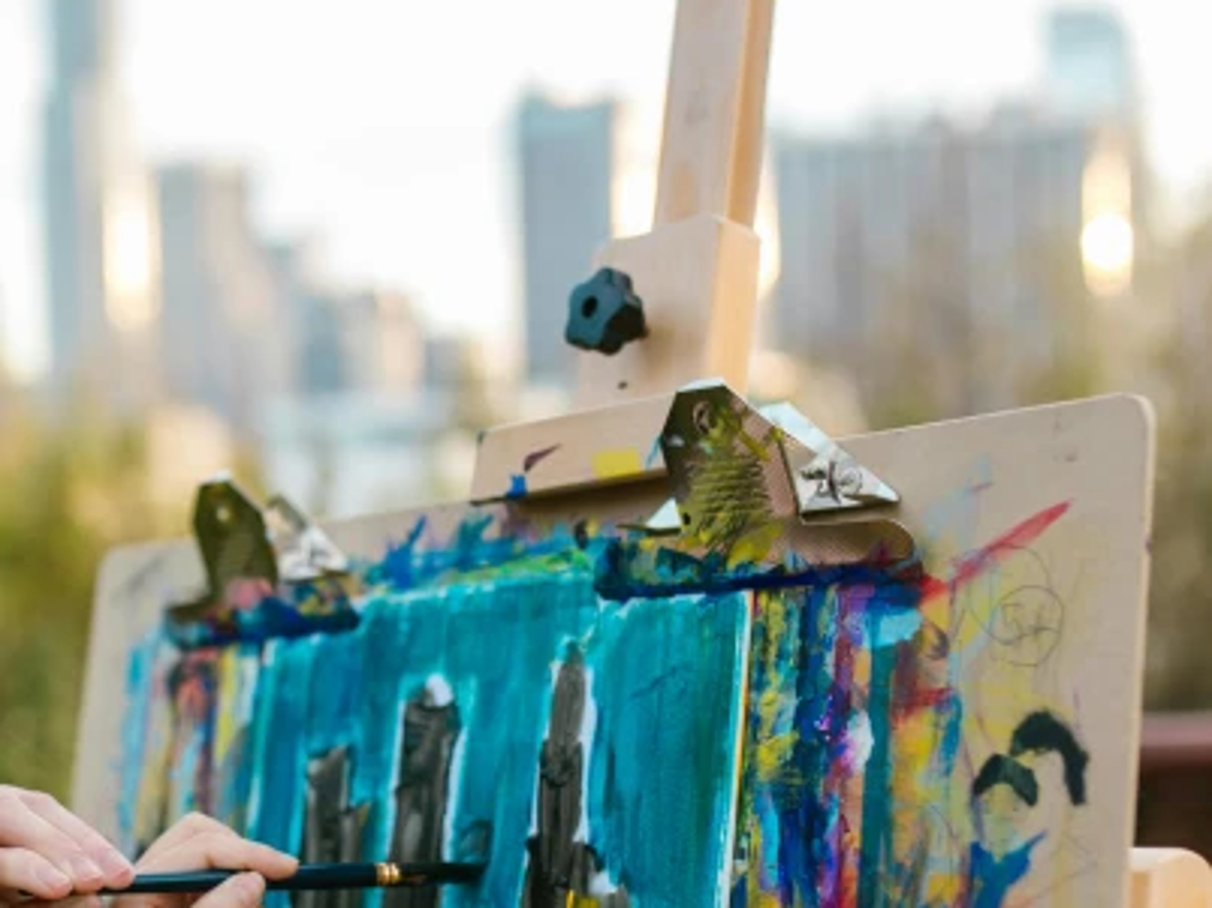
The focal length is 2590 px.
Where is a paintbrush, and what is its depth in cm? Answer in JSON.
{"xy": [312, 876], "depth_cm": 99.6}
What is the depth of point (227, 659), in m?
1.205
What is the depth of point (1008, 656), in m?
0.844
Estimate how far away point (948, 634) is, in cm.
86.3
